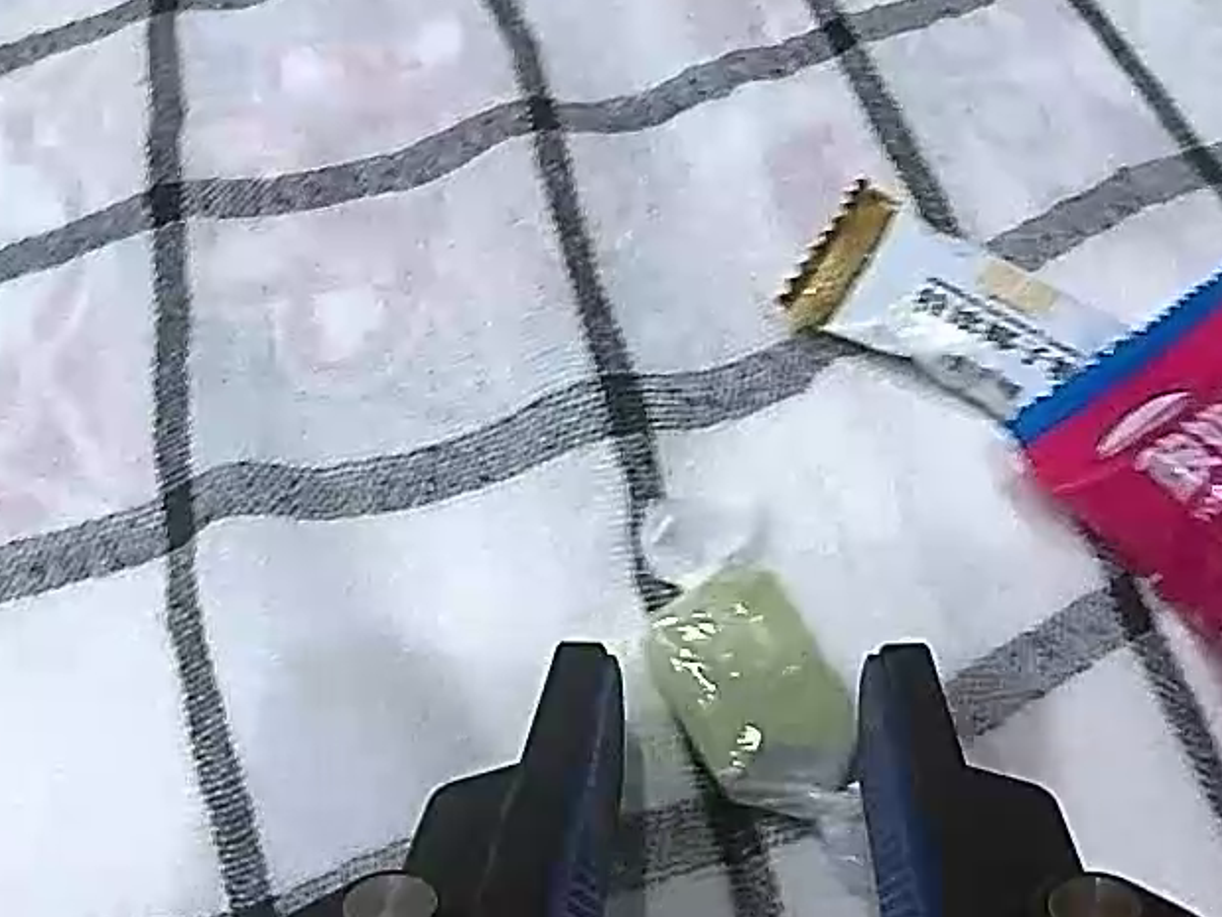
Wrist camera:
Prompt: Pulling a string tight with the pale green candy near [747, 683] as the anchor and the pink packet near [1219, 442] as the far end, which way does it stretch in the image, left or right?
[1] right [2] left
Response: [1]

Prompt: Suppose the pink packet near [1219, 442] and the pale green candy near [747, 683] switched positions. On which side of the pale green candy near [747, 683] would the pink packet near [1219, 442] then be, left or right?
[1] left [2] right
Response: [1]

